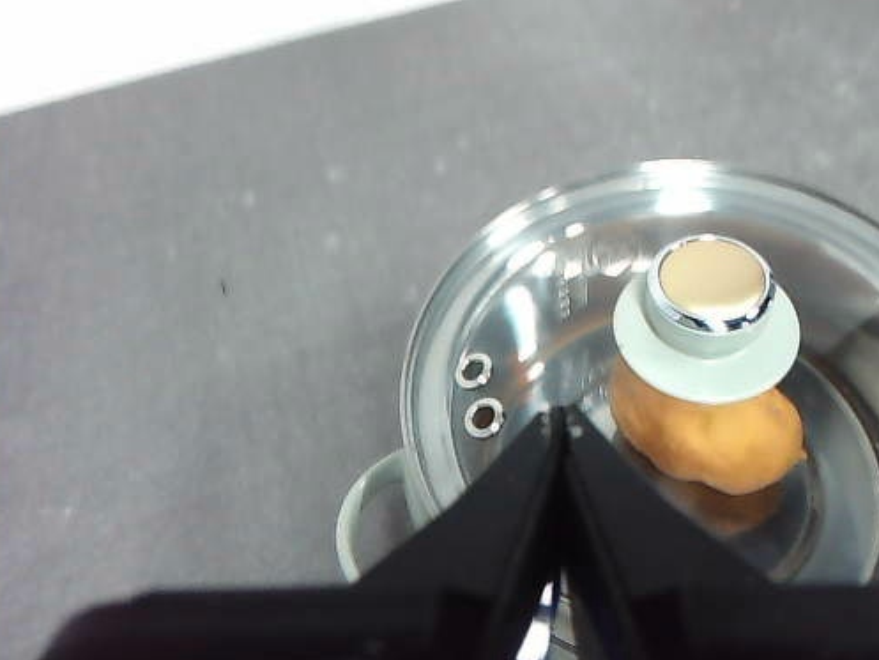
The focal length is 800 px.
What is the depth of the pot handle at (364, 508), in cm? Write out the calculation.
Real size: about 4.6 cm
Edges: (340, 563), (388, 455)
Size in the image = sqrt((388 - 340)^2 + (563 - 455)^2) = 118 px
Distance = focal length * real size / size in the image = 800 * 4.6 / 118 = 31.2 cm
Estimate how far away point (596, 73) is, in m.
0.698
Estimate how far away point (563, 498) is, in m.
0.112
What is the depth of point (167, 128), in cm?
67.7
